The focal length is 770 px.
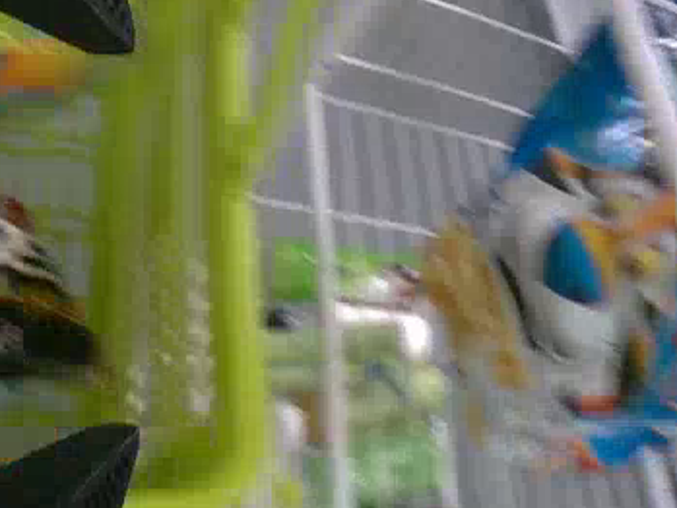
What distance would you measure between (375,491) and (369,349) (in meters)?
0.128

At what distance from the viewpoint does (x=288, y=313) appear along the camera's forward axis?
2.490ft

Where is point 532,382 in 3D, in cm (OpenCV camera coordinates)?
(11.4, 7.6, 44.2)

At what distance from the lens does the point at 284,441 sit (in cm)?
70.2

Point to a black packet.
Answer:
(2, 287)

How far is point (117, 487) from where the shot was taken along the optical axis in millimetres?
153

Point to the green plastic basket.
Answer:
(243, 359)

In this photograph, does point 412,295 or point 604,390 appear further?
point 412,295

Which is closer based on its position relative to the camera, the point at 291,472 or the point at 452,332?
the point at 452,332

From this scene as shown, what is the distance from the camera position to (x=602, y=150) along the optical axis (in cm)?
43.1

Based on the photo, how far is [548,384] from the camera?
433 millimetres

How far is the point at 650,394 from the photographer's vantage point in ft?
1.263

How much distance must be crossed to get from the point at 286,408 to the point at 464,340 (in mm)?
263

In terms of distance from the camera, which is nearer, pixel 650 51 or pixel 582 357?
pixel 650 51

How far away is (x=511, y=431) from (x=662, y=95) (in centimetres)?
26.6

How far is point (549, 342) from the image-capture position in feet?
1.421

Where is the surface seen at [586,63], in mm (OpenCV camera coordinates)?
(155, -120, 460)

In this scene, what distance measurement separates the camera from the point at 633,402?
39.2 centimetres

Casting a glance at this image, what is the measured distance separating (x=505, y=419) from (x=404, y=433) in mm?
288
